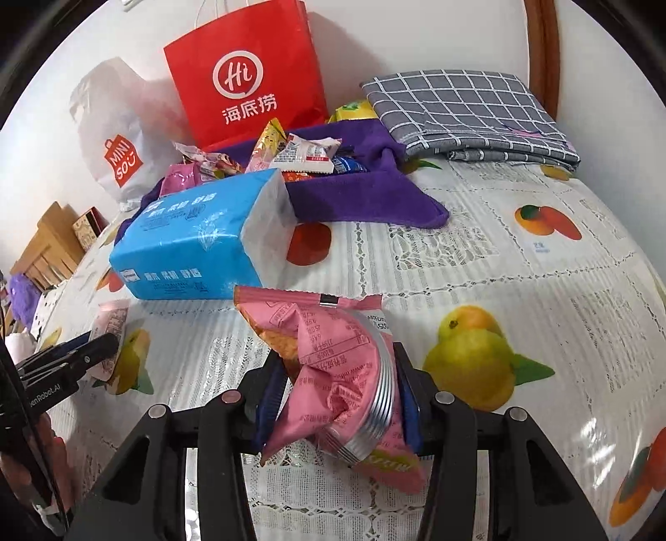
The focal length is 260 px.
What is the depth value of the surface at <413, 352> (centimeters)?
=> Approx. 12.8 cm.
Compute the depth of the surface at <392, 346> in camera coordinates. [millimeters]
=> Approx. 94 mm.
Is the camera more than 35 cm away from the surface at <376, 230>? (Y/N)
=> N.
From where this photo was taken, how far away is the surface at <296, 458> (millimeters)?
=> Approx. 98 mm.
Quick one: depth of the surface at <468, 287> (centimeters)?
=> Approx. 14.8 cm.
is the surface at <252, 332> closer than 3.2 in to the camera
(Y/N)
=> N.
